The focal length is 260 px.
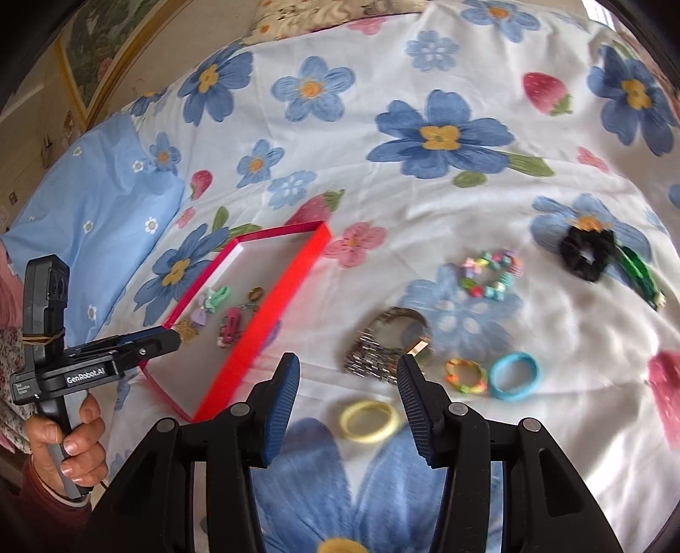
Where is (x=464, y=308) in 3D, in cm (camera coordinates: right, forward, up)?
(10.4, 21.2, -1.5)

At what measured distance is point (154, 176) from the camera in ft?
2.140

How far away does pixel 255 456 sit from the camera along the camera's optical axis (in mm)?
60

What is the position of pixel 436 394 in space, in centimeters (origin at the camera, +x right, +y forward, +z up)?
(3.2, 8.3, -3.6)

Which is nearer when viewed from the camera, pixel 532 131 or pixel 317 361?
pixel 317 361

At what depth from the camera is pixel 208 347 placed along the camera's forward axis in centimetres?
29.3

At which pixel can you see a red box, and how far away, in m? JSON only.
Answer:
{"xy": [272, 310], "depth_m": 0.266}

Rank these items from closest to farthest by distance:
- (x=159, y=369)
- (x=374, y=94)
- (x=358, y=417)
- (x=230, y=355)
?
1. (x=358, y=417)
2. (x=230, y=355)
3. (x=159, y=369)
4. (x=374, y=94)

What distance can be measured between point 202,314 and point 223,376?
160 millimetres

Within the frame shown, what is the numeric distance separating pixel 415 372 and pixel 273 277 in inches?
10.79

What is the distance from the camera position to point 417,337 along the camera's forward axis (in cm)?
21.0

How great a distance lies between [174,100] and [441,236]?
2.699 feet

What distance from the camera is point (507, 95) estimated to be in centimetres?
34.1

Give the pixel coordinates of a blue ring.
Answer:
[514,377]

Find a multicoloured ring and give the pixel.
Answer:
(466,377)

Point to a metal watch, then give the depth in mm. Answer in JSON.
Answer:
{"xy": [383, 345], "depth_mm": 216}

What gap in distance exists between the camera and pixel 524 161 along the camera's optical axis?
0.314 meters

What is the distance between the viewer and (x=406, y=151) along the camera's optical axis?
43.4cm

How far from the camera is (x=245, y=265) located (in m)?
0.399

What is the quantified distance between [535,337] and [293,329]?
22.6 cm

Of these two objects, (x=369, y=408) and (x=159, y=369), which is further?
(x=159, y=369)

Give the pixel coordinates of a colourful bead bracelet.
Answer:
[491,274]

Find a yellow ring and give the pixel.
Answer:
(370, 421)
